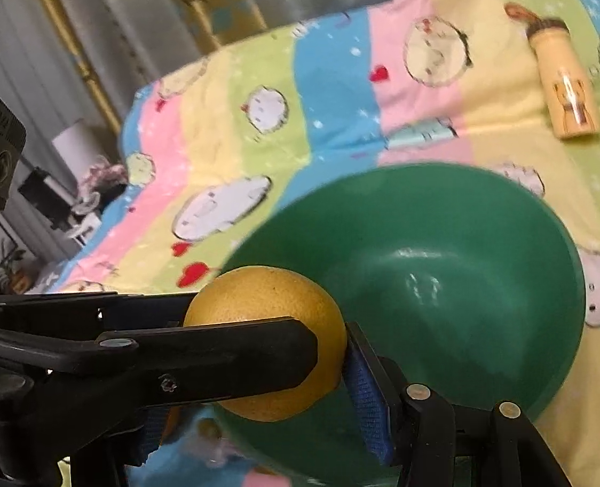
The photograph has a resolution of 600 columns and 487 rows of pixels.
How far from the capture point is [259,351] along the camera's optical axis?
0.07 meters

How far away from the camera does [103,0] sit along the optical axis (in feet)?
2.39

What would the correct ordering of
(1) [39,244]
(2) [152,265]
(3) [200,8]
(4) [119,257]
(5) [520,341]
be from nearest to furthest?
(5) [520,341], (2) [152,265], (4) [119,257], (3) [200,8], (1) [39,244]

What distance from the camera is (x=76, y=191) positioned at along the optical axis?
52.20 inches

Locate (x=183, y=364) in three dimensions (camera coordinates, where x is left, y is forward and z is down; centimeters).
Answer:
(2.3, 5.9, 2.4)

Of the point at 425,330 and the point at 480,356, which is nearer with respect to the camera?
the point at 480,356

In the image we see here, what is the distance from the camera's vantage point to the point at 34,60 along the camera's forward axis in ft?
2.96

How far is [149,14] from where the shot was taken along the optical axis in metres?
0.79

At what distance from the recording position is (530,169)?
26.7cm

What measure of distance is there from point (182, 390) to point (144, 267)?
40.6cm

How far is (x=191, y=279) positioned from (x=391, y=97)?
34.2 cm

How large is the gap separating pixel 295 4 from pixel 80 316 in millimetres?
872

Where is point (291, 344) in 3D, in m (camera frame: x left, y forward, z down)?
(0.002, 0.076, 0.024)

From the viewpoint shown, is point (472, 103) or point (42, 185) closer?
point (472, 103)

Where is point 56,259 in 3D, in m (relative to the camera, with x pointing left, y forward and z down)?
(1.639, 1.792, 0.112)

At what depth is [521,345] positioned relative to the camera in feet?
0.51

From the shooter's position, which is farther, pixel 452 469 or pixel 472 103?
pixel 472 103

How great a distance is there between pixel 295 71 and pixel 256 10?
0.54 m

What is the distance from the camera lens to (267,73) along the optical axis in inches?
18.30

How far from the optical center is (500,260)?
0.643 feet

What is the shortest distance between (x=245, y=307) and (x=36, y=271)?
2.60 metres

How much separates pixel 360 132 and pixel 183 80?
0.37 m

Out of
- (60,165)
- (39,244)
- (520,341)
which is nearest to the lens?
(520,341)
